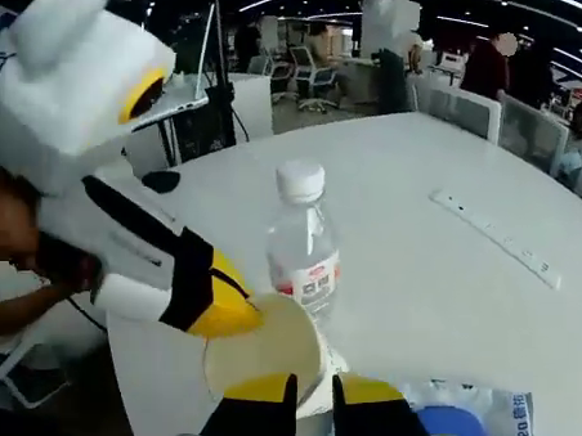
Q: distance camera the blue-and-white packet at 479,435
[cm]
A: 14.8
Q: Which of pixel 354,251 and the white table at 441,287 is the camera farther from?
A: pixel 354,251
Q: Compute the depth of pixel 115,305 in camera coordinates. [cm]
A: 9.2
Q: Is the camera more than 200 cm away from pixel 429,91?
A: No
